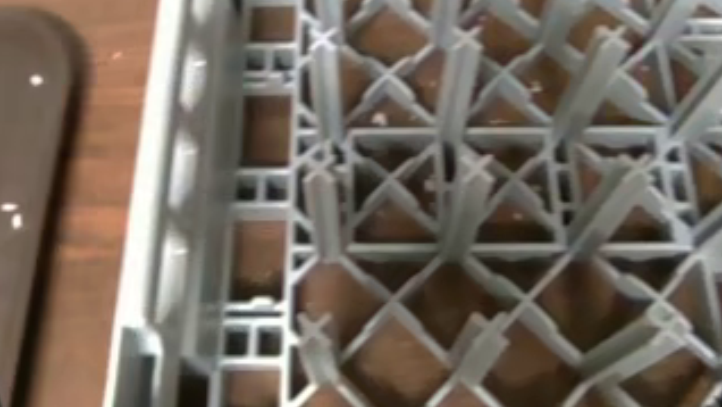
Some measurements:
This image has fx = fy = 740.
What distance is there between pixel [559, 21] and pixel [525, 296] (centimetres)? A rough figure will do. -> 13cm
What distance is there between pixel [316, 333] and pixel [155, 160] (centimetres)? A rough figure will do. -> 9cm
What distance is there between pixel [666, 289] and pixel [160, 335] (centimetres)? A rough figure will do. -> 20cm
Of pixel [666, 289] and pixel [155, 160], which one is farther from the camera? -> pixel [666, 289]
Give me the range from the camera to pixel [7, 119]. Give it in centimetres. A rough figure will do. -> 36cm
